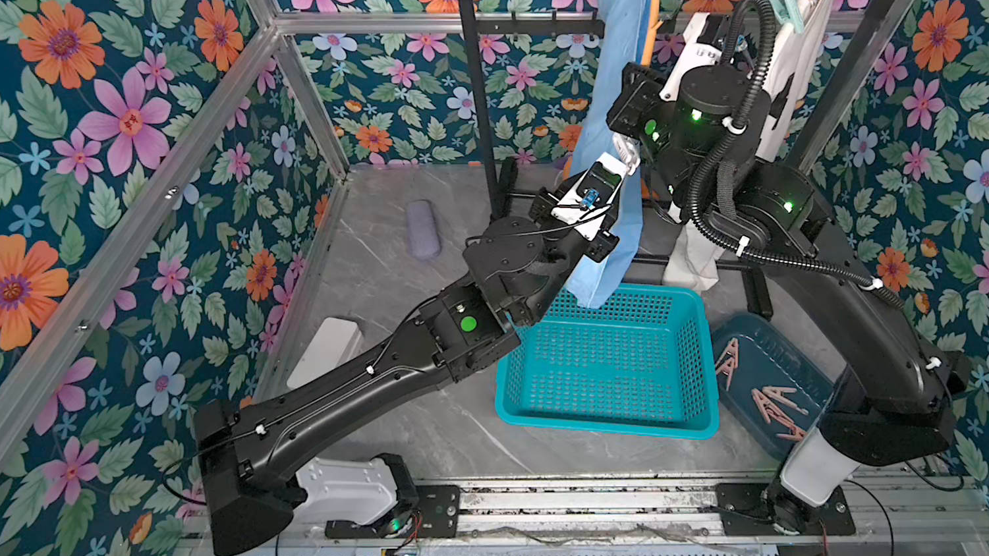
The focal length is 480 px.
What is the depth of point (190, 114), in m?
0.763
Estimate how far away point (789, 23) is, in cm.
57.1
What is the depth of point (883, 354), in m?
0.410
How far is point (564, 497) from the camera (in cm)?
78.0
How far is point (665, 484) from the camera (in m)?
0.786
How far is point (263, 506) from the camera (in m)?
0.396
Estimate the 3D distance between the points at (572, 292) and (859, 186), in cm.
77.1
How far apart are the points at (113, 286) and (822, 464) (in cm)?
86.9
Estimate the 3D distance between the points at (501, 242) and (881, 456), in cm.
40.3
